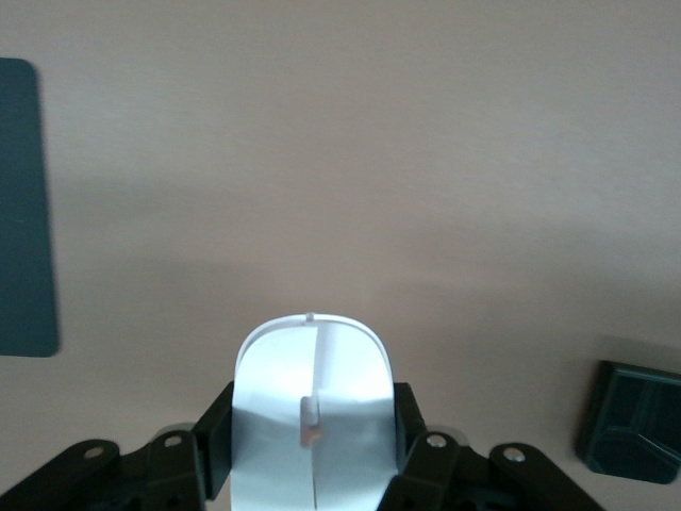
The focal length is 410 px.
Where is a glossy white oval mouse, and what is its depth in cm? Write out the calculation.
Position in the image: (313, 405)
Edges: (233, 412), (393, 412)
Apparent span = 393 - 233 = 160 px
Actual span ≈ 5.3 cm
Depth = focal length × actual span / apparent span = 410 × 5.3 / 160 = 13.6 cm
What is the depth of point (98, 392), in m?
0.310
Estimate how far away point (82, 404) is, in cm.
31.2
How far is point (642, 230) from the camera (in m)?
0.284
